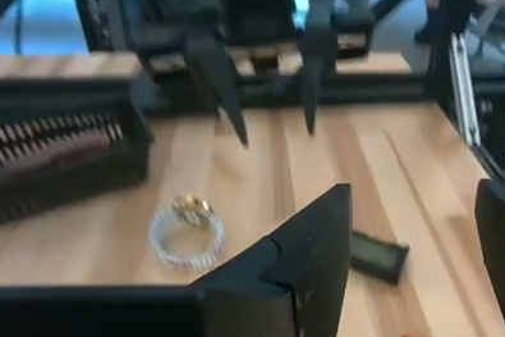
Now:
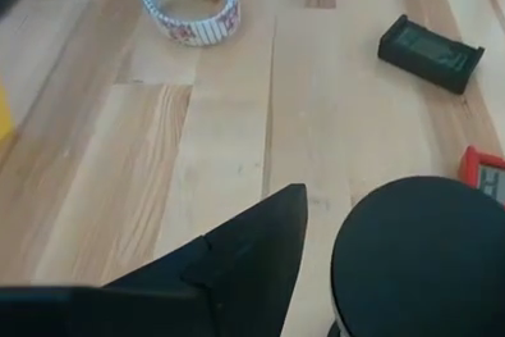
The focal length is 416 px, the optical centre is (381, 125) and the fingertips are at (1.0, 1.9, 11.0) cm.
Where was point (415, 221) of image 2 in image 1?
out of view
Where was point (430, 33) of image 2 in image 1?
[370, 239]
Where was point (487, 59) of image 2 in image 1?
[414, 251]
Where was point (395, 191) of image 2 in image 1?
out of view
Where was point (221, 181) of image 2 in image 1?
out of view
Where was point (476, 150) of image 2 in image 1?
out of view
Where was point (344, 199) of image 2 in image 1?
out of view
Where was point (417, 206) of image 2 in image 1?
out of view
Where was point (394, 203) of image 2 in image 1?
out of view
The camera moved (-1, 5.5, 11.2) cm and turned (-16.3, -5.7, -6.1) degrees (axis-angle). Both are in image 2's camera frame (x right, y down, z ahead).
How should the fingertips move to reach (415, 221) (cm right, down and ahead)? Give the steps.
In image 1: out of view, so can't triangulate
Depth ≈ 9.3 cm
Right of the camera = (x - centre x) × depth / focal length = (415 - 381) × 9.3 / 416 = 0.8 cm
Down from the camera = (y - centre y) × depth / focal length = (221 - 125) × 9.3 / 416 = 2.1 cm
From the fingertips = (right, down, depth) - fingertips = (0.8, 2.1, 9.3) - (1.0, 1.9, 11.0) = (-0.2, 0.2, -1.7) cm
Between the fingers? yes
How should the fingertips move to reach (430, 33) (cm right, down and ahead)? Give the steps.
In image 1: (370, 239)
Lens distortion: small
With the camera's turn undone = (370, 239) rotated by (16.3, 5.7, 6.1) degrees = (406, 119)
Disparity in y = 119 - 33 = 86 px
Pixels from centre = 119 - 125 = -6 px
Depth = (focal length × move down - pixels from centre × move ahead) / disparity = (416 × 5.5 - (-6) × 11.2) / 86 = (2288 - (-67.2)) / 86 = 2355.2 / 86 = 27.4 cm
Right of the camera = (x - centre x) × depth / focal length = (430 - 381) × 27.4 / 416 = 3.2 cm
Down from the camera = (y - centre y) × depth / focal length = (33 - 125) × 27.4 / 416 = -6.1 cm
From the fingertips = (right, down, depth) - fingertips = (3.2, -6.1, 27.4) - (1.0, 1.9, 11.0) = (2.2, -8.0, 16.4) cm
Between the fingers? no
